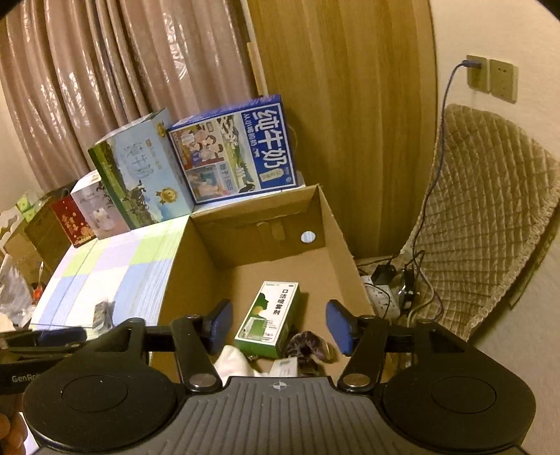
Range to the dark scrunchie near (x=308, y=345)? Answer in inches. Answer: 11.9 in from the camera.
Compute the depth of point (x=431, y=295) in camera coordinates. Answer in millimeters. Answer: Around 687 mm.
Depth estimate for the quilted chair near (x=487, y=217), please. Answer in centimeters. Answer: I'd estimate 46.0 cm.
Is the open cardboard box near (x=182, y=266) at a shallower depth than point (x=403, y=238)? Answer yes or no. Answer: yes
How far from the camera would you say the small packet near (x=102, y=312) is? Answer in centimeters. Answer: I'd say 42.7 cm.
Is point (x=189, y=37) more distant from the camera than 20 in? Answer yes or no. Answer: yes
